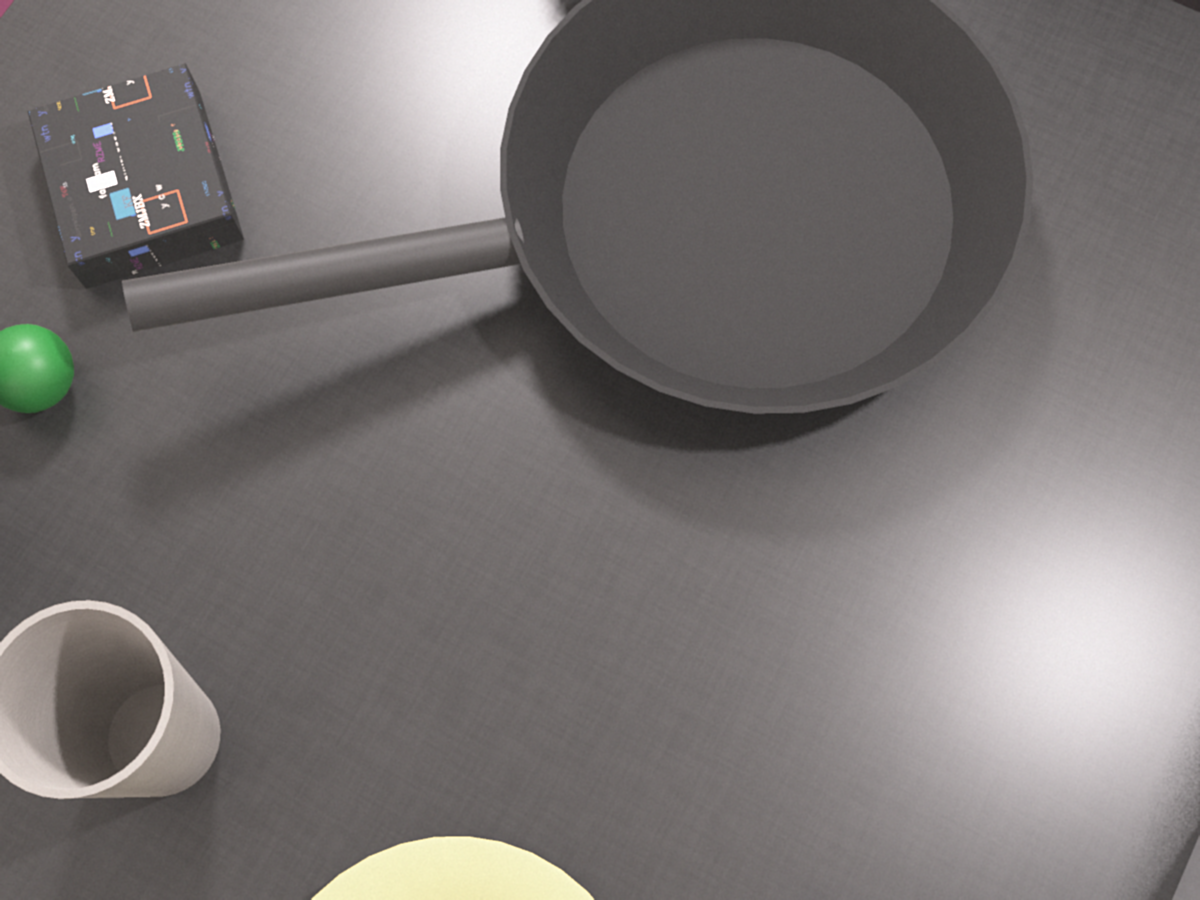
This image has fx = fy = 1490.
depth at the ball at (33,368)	654 mm
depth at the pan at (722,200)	712 mm
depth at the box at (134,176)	694 mm
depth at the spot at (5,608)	657 mm
